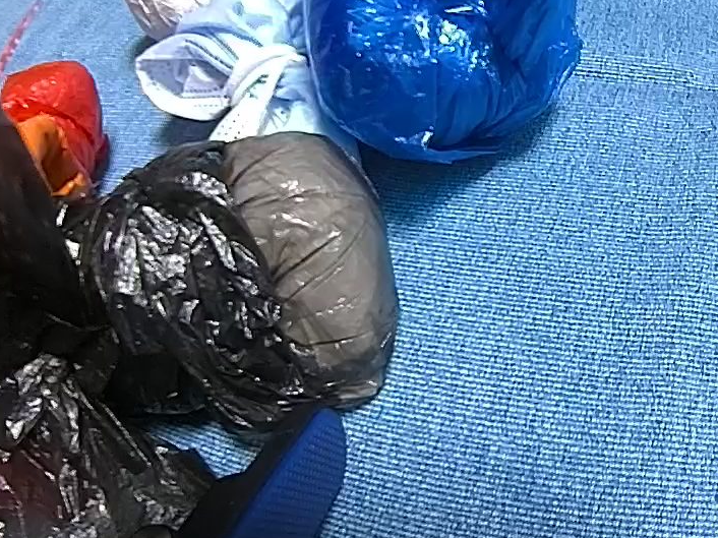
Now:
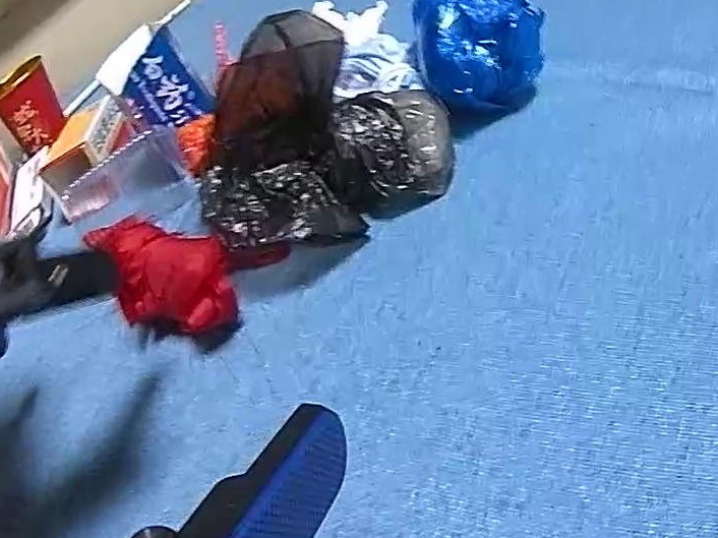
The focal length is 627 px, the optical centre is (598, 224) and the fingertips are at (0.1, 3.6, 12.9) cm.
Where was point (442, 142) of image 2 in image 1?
[366, 284]
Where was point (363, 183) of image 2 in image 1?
[195, 399]
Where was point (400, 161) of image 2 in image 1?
[267, 348]
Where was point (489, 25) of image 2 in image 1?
out of view
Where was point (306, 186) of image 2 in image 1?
[66, 437]
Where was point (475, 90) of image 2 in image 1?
[438, 132]
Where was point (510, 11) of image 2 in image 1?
out of view
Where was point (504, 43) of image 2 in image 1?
[510, 19]
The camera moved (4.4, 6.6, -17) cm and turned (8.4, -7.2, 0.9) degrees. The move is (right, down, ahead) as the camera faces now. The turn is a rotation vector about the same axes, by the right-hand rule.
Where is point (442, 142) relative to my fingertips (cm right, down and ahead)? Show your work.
Same point in image 1: (366, 284)
Lens distortion: small
Corrected for the turn = (366, 284) rotated by (-8.4, 7.2, -0.9) degrees = (449, 378)
Parallax in y = 378 - 142 = 236 px
Pixels from centre = 378 - 224 = 154 px
Depth = (focal length * move down - pixels from centre * move ahead) / parallax = (627 * 6.6 - 154 * (-17)) / 236 = (4138.2 - (-2618)) / 236 = 6756.2 / 236 = 28.6 cm
Right of the camera: about -7.3 cm
Down from the camera: about -3.8 cm
From the fingertips = (right, down, depth) - fingertips = (-7.3, -3.8, 28.6) - (0.1, 3.6, 12.9) = (-7.4, -7.4, 15.7) cm
Between the fingers? no
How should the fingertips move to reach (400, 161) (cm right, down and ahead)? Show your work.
Same point in image 1: (267, 348)
Lens distortion: noticeable, but triangulation still works here
Corrected for the turn = (267, 348) rotated by (-8.4, 7.2, -0.9) degrees = (354, 442)
Parallax in y = 442 - 161 = 281 px
Pixels from centre = 442 - 224 = 218 px
Depth = (focal length * move down - pixels from centre * move ahead) / parallax = (627 * 6.6 - 218 * (-17)) / 281 = (4138.2 - (-3706)) / 281 = 7844.2 / 281 = 27.9 cm
Right of the camera: about -9.2 cm
Down from the camera: about -2.9 cm
From the fingertips = (right, down, depth) - fingertips = (-9.2, -2.9, 27.9) - (0.1, 3.6, 12.9) = (-9.3, -6.5, 15.0) cm
Between the fingers? no
